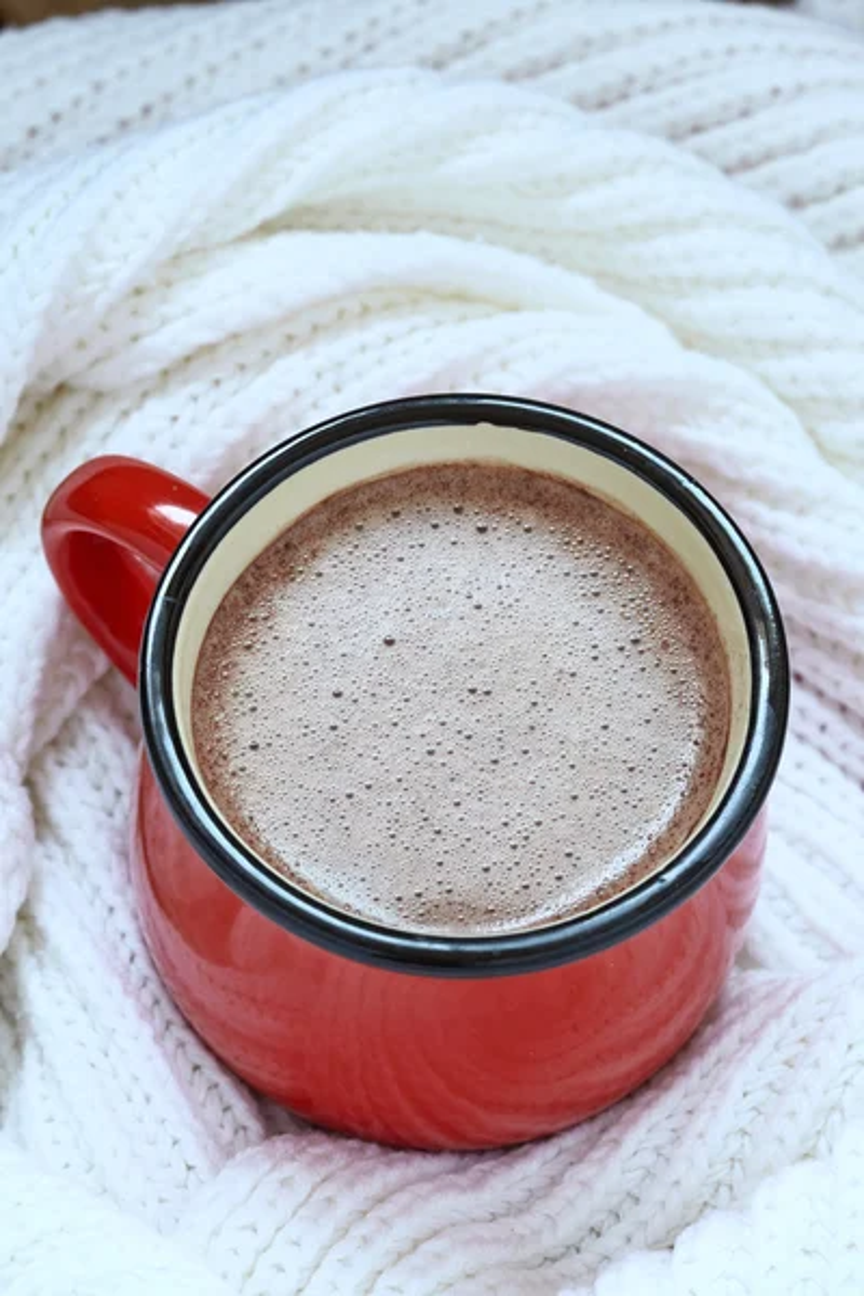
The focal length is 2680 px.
A string stretched from the mug handle at (115, 545) to the red mug at (342, 966) would measure 8.7 cm.
The black mug rim at (502, 945) is at a depth of 34.3 cm.
Looking at the red mug and the mug handle, the camera sits closer to the red mug.
Depth-wise, of point (724, 206) and the hot chocolate, the nearer is the hot chocolate.
The distance between the lens and point (14, 342) is 41.2 cm.
